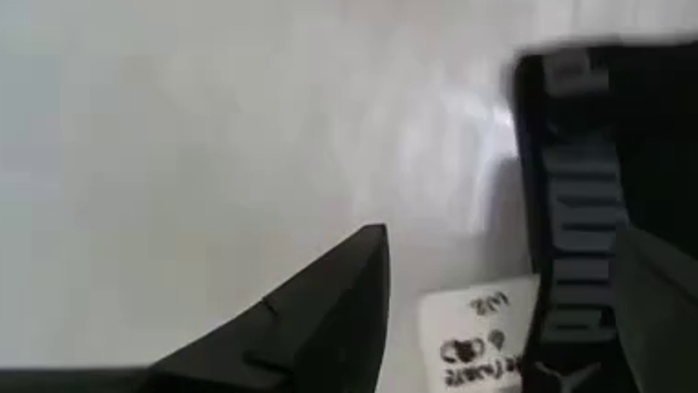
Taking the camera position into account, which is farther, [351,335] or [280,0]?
[280,0]

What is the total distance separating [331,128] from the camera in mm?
209

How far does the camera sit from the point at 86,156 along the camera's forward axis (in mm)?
205

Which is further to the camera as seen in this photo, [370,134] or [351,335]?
[370,134]

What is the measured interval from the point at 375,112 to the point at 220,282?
0.251 feet

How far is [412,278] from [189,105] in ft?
0.312

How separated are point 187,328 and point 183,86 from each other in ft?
0.259

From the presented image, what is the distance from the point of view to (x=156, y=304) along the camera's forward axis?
203mm

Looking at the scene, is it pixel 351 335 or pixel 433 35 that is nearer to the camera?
pixel 351 335

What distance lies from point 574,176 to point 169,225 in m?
0.135

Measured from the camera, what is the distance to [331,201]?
0.206m

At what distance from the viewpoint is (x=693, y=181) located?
20.3 centimetres

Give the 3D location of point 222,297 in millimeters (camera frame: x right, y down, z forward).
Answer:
(-40, 32, 203)

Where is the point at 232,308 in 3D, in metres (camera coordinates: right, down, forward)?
(-0.036, 0.036, 0.203)

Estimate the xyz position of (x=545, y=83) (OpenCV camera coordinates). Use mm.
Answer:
(70, -40, 202)

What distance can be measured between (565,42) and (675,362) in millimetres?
163

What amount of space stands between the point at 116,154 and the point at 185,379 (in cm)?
17.9

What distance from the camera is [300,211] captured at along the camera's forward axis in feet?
0.675

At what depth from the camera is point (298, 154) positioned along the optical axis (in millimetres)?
207

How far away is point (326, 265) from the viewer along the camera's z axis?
8.7cm

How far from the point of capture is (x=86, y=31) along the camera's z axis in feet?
0.681
